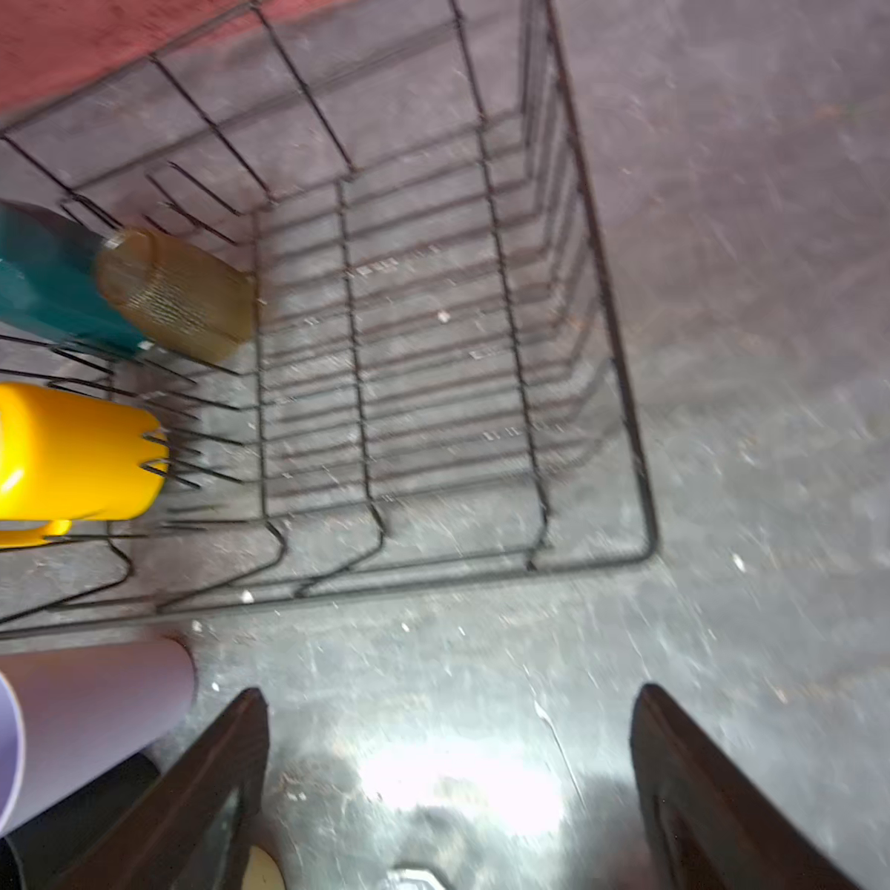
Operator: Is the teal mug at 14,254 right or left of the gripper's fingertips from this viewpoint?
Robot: left
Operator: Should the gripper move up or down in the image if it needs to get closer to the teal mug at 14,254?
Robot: up
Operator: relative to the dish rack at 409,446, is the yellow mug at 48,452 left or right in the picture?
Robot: left
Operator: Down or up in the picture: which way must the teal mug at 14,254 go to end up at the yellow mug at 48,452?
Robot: down
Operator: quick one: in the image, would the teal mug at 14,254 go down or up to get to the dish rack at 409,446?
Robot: down
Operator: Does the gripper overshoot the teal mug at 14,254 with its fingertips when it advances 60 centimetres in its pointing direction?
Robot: yep
